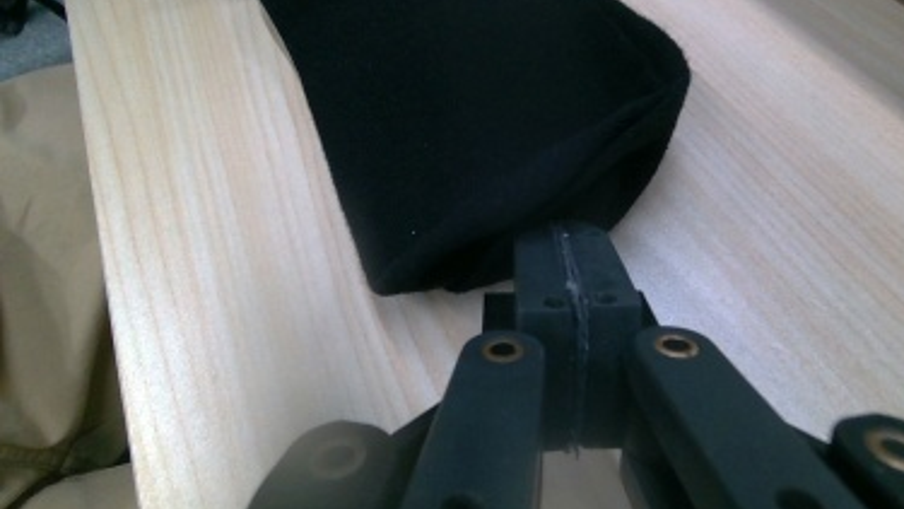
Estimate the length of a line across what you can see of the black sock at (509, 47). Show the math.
Real size ≈ 8.4 cm
Endpoints: (320, 131), (618, 0)
Size in pixels = √((618 − 320)² + (131 − 0)²) = 326 px
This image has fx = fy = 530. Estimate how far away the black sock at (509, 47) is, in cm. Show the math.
Depth = focal length × real size ÷ size in pixels = 530 × 8.4 ÷ 326 = 13.7 cm
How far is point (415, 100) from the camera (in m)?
0.132
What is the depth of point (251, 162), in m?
0.144
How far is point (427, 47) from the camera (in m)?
0.143
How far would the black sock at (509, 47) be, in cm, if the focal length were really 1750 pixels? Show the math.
Depth = focal length × real size ÷ size in pixels = 1750 × 8.4 ÷ 326 = 45.1 cm
